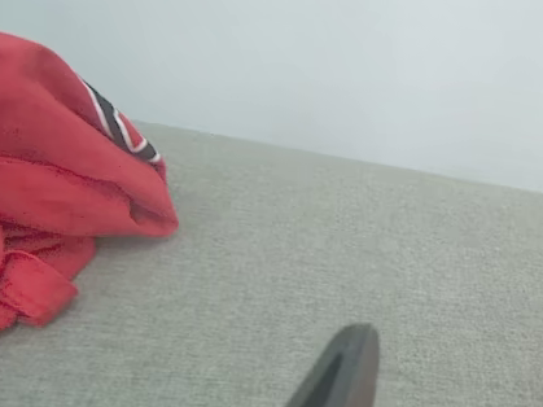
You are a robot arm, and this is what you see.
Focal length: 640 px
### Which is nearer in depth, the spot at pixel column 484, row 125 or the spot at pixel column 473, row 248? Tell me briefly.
The spot at pixel column 473, row 248, it seems.

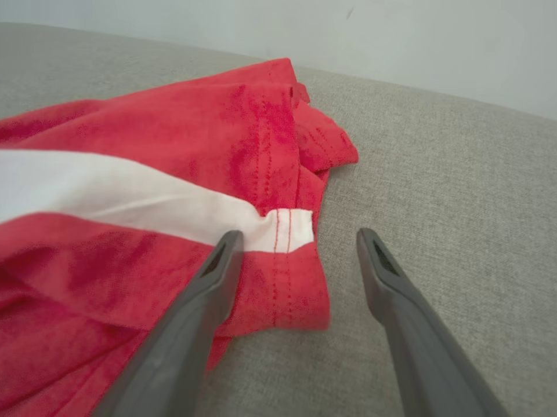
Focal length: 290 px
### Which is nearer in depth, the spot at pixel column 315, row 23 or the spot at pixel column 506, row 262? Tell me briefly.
The spot at pixel column 506, row 262, it seems.

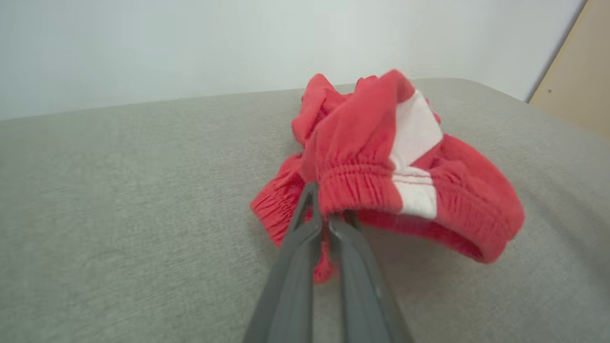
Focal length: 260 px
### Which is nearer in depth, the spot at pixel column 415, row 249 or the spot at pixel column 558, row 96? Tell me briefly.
The spot at pixel column 415, row 249, it seems.

